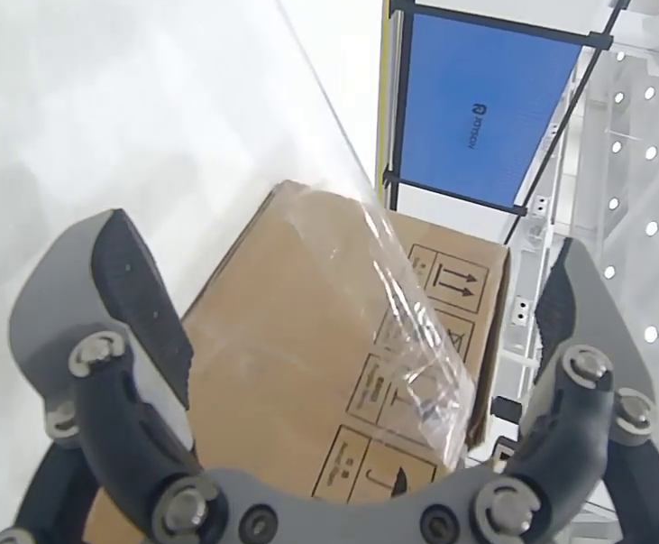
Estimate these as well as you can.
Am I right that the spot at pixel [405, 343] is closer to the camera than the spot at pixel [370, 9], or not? yep
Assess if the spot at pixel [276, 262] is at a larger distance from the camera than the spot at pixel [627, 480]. yep
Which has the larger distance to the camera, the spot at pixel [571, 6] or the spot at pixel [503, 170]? spot at pixel [503, 170]
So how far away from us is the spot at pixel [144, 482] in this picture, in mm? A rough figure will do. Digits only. 69
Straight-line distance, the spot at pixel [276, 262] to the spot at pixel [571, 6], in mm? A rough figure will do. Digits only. 2376
